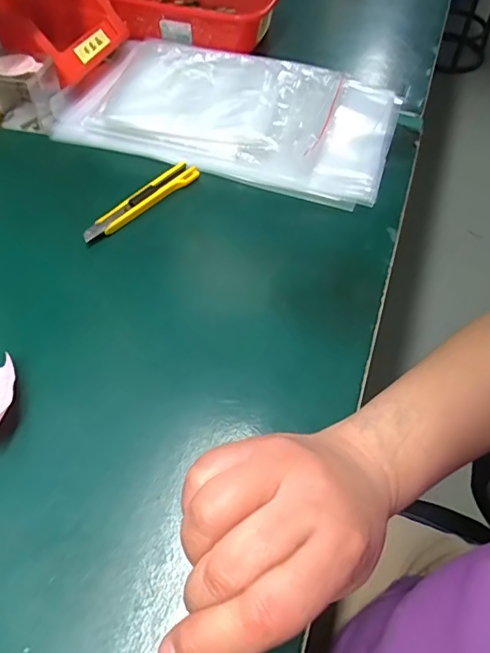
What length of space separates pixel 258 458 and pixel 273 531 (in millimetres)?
30

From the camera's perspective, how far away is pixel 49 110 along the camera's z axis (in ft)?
1.680

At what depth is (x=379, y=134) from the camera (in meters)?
0.525

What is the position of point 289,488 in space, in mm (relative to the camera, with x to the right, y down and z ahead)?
(16, 60, 181)

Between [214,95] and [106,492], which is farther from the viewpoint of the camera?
[214,95]

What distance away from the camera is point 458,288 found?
1.448m

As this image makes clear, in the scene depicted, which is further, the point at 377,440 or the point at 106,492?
the point at 106,492

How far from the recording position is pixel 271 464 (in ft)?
0.623

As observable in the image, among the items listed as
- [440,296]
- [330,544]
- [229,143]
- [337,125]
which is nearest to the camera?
[330,544]

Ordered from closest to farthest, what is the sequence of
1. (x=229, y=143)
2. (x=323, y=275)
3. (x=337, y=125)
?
1. (x=323, y=275)
2. (x=229, y=143)
3. (x=337, y=125)

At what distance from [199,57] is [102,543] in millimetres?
497

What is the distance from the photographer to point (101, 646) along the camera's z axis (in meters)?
0.256

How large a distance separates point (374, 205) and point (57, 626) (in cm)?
40.2

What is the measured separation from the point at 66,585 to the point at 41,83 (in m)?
0.457

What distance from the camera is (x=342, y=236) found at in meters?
0.441

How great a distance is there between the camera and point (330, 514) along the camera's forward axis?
179mm

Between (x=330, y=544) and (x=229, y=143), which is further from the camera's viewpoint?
(x=229, y=143)

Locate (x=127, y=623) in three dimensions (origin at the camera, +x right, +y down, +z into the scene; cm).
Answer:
(-6.3, 15.8, 26.2)

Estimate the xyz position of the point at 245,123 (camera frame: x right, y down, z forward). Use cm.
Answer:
(0.1, -19.5, 47.3)

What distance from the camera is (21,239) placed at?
0.438 meters

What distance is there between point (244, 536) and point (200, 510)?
0.70 inches

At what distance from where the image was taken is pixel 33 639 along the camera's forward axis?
25.8 cm

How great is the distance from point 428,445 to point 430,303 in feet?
4.405
